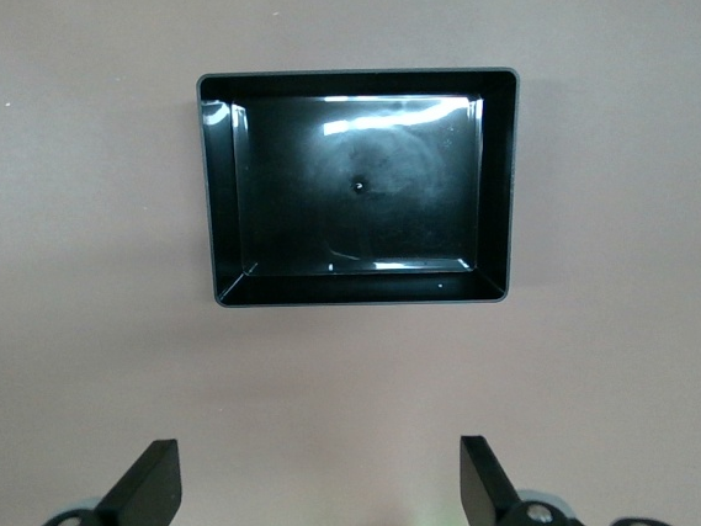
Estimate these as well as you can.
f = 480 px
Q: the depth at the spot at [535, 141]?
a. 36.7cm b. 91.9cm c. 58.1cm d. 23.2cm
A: c
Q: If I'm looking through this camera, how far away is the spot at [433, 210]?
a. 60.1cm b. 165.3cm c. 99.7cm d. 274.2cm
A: a
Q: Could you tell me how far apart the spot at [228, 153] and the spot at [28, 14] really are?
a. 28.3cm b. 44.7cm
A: a
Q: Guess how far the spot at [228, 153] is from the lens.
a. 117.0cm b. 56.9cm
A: b
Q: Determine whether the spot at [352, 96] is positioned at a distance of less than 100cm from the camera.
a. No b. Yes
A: b
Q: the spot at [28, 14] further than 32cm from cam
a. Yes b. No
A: a
